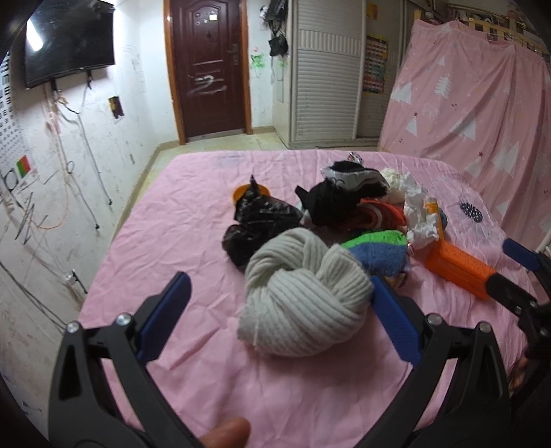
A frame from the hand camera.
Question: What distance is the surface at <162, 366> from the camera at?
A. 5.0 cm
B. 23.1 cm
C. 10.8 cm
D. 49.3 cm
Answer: C. 10.8 cm

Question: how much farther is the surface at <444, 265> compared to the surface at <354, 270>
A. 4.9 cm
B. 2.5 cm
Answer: A. 4.9 cm

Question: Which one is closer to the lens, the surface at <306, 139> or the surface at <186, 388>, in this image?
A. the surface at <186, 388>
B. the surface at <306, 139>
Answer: A. the surface at <186, 388>

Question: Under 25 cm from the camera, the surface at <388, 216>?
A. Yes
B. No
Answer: A. Yes

